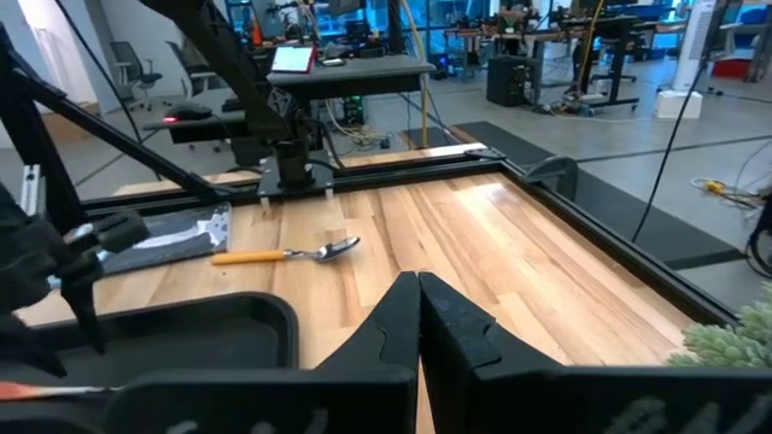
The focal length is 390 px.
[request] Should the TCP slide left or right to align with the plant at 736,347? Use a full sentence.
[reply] To reach the plant at 736,347, the hand has to go right.
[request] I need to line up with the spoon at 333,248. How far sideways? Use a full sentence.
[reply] The lateral offset of the spoon at 333,248 from the gripper fingertips is 7.1 centimetres to the left.
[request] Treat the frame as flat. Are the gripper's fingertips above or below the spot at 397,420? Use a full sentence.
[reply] The gripper's fingertips appear above the spot at 397,420 in the frame.
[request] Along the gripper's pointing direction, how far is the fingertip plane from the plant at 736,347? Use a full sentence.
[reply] Along the gripper's pointing direction, the plant at 736,347 lies ahead of the fingertips by 5.8 centimetres.
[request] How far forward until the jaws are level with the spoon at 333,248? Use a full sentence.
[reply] Looking down the gripper's axis, the fingertips are behind the spoon at 333,248 by 34.2 centimetres.
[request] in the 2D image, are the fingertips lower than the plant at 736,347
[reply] No.
